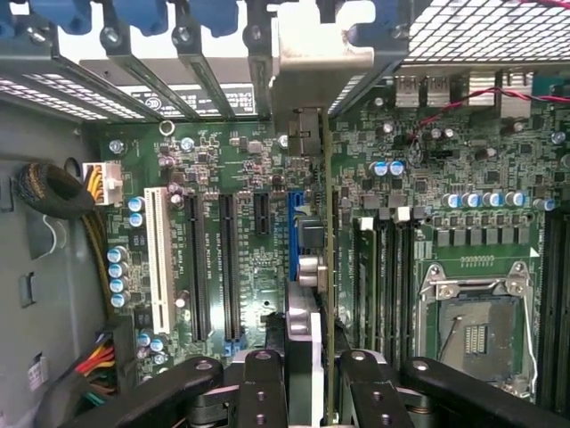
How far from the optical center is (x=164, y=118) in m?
0.20

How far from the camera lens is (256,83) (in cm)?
13.8

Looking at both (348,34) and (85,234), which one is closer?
(348,34)

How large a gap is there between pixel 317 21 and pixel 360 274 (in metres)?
0.16

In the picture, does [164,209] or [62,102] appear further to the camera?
[164,209]

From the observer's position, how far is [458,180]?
217 mm

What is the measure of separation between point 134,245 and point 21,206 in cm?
6.5

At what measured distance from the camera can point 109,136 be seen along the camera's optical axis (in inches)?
8.08

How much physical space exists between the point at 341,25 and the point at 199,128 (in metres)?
0.13

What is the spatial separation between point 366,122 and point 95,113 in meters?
0.15

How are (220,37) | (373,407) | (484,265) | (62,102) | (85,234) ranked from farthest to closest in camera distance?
1. (484,265)
2. (85,234)
3. (62,102)
4. (220,37)
5. (373,407)

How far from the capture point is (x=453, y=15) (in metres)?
0.12

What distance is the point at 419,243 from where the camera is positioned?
0.22m

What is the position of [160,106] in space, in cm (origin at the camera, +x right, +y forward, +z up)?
(-6.1, 17.2, 5.5)

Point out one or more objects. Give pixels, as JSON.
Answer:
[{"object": "gpu", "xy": [321, 267]}]

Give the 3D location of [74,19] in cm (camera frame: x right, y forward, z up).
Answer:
(-5.5, 9.1, 5.2)

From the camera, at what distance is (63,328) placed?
0.18m

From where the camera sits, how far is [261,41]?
0.332 ft
